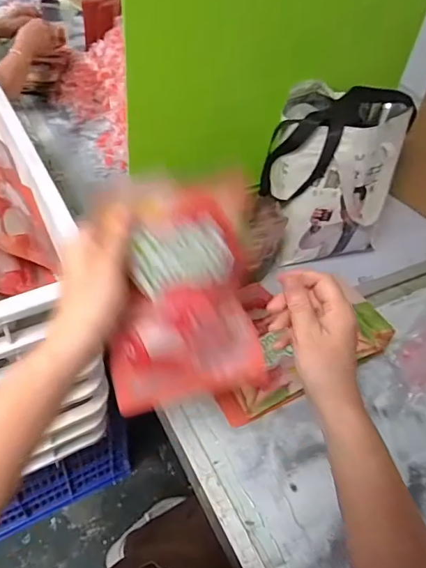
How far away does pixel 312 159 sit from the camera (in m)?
0.745

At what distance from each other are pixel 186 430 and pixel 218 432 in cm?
4.6

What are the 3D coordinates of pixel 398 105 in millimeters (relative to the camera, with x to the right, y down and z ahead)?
(313, -303, 810)

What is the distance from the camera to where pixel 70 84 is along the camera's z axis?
1245 millimetres

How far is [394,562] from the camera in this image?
0.399m

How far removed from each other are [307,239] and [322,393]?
1.575 feet

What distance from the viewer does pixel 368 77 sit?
0.939 metres

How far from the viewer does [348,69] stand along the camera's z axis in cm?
93.4

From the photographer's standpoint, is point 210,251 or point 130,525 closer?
point 210,251

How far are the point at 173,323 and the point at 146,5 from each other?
1.429 ft

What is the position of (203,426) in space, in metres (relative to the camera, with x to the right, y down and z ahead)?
(-0.015, 0.207, 0.665)

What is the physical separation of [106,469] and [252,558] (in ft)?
2.233

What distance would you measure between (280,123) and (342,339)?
47.3cm

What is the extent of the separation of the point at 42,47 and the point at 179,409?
0.921 meters

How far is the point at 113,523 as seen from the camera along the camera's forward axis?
114.3 cm

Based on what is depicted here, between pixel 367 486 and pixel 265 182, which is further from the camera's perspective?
pixel 265 182

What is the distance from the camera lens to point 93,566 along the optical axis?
108.5 cm

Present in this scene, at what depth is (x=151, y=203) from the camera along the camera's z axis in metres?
0.398

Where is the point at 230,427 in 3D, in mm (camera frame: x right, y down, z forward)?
(24, 209, 673)

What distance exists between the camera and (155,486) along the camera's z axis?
1.257 meters

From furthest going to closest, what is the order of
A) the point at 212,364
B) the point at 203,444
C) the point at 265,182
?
the point at 265,182 → the point at 203,444 → the point at 212,364

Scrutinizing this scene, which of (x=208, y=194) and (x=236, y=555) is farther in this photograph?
(x=236, y=555)

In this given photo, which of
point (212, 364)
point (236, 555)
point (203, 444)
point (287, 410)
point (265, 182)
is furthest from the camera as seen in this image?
point (265, 182)
